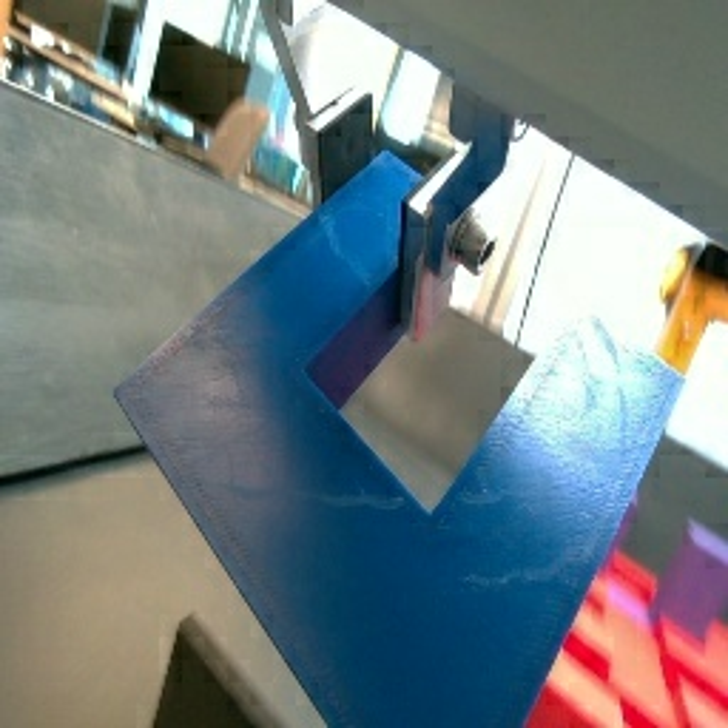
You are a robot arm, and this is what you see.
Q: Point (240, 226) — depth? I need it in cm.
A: 48.9 cm
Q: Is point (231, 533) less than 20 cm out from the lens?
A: yes
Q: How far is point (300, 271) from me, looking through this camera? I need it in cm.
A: 12.3 cm
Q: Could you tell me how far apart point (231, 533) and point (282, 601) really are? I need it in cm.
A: 1.5 cm
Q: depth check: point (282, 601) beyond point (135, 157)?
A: no
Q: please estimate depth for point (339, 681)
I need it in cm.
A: 8.0 cm
